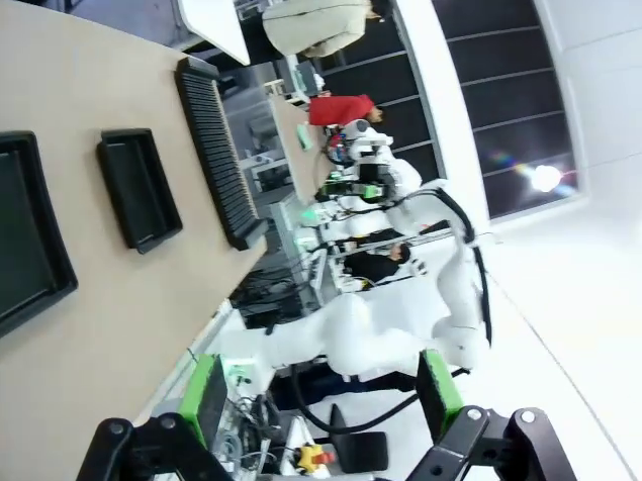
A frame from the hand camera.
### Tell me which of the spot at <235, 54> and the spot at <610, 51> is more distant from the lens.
The spot at <610, 51>

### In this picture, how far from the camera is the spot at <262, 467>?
About 3.0ft

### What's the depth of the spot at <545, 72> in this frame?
About 14.0ft

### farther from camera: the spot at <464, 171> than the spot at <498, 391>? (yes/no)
Yes

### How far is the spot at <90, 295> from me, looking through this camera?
About 1.3ft

